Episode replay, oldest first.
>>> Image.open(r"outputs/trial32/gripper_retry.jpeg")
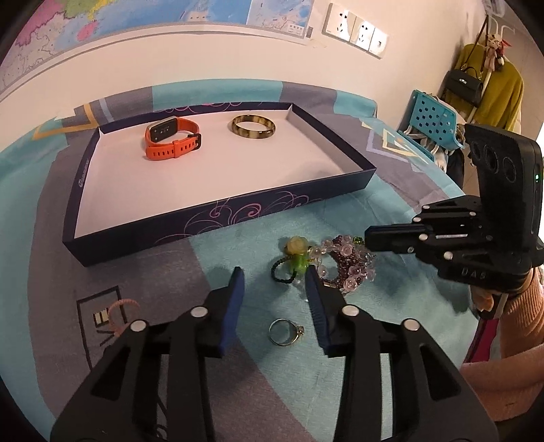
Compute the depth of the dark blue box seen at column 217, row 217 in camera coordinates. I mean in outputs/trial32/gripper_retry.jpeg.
14.4 cm
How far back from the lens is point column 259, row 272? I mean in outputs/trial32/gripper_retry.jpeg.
14.0 cm
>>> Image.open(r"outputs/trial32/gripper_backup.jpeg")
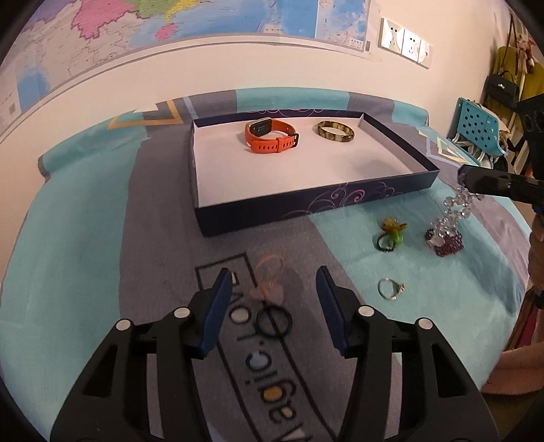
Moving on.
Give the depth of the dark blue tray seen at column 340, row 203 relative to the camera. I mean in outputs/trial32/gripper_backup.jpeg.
18.4 cm
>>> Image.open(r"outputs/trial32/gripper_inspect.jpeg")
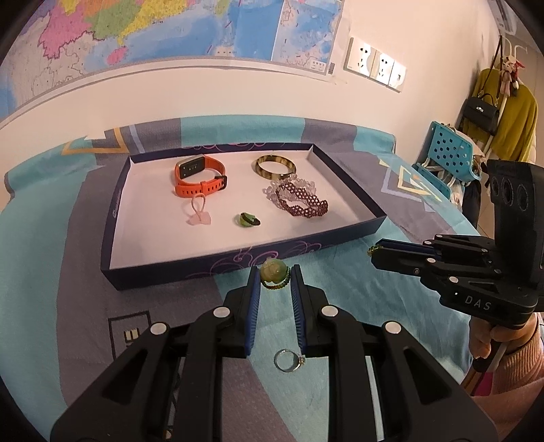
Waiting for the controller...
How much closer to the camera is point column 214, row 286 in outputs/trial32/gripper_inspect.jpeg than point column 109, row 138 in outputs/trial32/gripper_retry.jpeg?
2.7 cm
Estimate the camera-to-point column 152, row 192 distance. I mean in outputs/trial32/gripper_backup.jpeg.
19.0 cm
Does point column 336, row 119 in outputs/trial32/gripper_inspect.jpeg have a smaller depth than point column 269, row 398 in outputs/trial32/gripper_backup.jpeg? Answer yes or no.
no
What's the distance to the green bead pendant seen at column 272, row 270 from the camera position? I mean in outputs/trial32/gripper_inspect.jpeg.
12.2 cm
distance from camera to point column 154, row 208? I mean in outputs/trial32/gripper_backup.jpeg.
17.6 cm
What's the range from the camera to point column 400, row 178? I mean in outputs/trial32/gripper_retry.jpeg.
27.7 cm
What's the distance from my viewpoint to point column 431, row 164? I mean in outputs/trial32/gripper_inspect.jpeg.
71.2 cm
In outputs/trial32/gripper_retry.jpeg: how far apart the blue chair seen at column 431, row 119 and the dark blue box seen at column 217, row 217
92.1 cm
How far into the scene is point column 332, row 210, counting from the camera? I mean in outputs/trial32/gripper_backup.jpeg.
18.8 cm
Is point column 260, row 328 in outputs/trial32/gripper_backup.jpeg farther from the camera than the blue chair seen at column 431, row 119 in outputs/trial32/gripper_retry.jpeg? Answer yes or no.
no
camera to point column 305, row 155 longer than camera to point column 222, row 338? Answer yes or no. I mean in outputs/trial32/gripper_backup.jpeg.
yes
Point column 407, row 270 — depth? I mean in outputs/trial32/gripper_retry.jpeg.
16.5 cm
